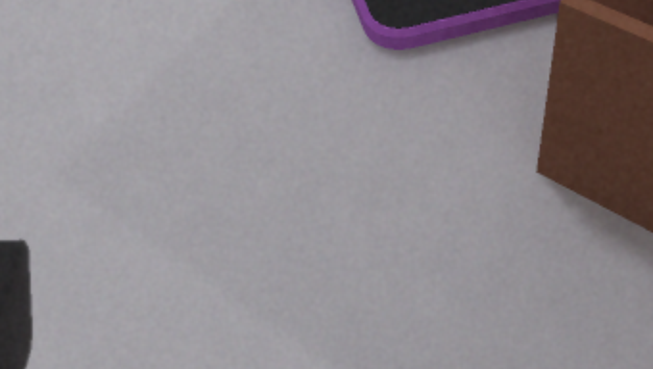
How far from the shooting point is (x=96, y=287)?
27.7 centimetres

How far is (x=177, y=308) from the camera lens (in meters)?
0.273

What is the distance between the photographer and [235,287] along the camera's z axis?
275mm

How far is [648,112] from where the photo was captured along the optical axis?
0.248 meters

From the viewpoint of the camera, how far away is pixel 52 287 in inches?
10.92

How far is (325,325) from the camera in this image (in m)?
0.268
